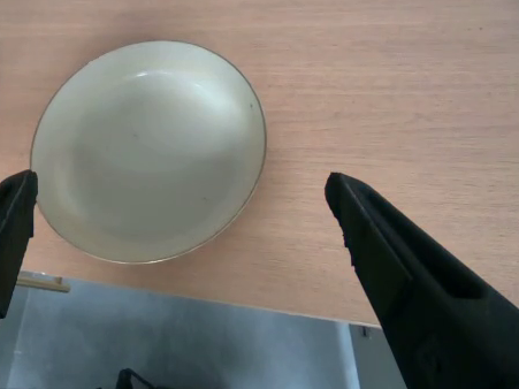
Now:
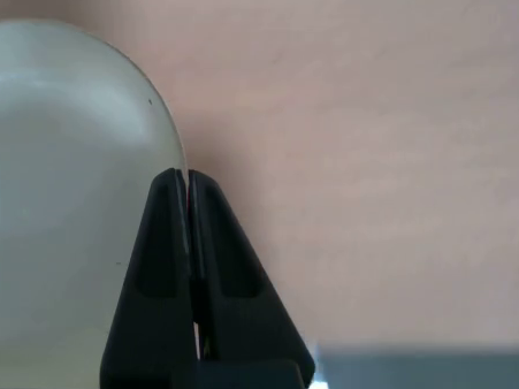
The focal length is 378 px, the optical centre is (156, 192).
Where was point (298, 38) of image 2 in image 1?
[349, 104]
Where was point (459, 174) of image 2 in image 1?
[465, 213]
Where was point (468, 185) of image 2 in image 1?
[472, 222]
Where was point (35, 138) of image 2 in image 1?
[151, 151]
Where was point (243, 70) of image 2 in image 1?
[304, 122]
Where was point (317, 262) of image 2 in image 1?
[343, 260]
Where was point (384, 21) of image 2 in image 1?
[418, 98]
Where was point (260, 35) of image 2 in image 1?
[320, 99]
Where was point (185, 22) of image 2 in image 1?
[266, 85]
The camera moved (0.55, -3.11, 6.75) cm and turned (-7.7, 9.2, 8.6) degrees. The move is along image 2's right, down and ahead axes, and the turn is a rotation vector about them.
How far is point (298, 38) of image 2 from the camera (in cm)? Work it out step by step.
Match in image 1: (349, 104)
Lens distortion: small
With the camera's turn undone = (349, 104) rotated by (7.7, -9.2, -8.6) degrees = (266, 33)
Shift in x = 266 - 298 = -32 px
Pixels from centre = 266 - 156 = 110 px
Depth = (focal length * move right - pixels from centre * move ahead) / shift = (378 * 0.55 - 110 * 6.75) / (-32) = (207.9 - 742.5) / (-32) = -534.6 / (-32) = 16.7 cm
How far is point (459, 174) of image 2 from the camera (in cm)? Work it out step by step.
Match in image 1: (465, 213)
Lens distortion: small
With the camera's turn undone = (465, 213) rotated by (7.7, -9.2, -8.6) degrees = (373, 125)
Shift in x = 373 - 459 = -86 px
Pixels from centre = 373 - 156 = 217 px
Depth = (focal length * move right - pixels from centre * move ahead) / shift = (378 * 0.55 - 217 * 6.75) / (-86) = (207.9 - 1464.75) / (-86) = -1256.85 / (-86) = 14.6 cm
